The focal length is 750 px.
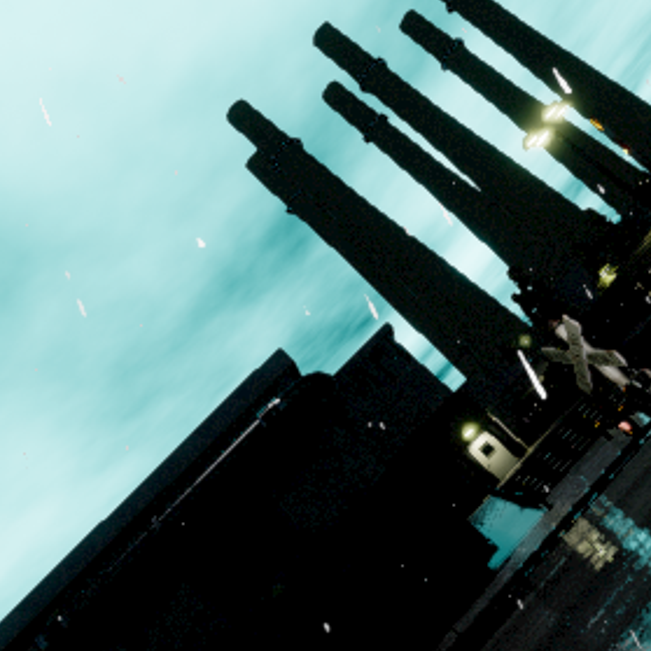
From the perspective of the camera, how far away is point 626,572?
11.7 m

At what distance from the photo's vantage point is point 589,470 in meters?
24.1

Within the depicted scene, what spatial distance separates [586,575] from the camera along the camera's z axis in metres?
14.0

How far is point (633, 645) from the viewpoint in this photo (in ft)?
29.2

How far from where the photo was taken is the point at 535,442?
38985 mm

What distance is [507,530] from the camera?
27319 mm

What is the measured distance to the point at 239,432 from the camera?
1064 inches

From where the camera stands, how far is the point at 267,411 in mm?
25354

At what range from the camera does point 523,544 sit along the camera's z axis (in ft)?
77.0
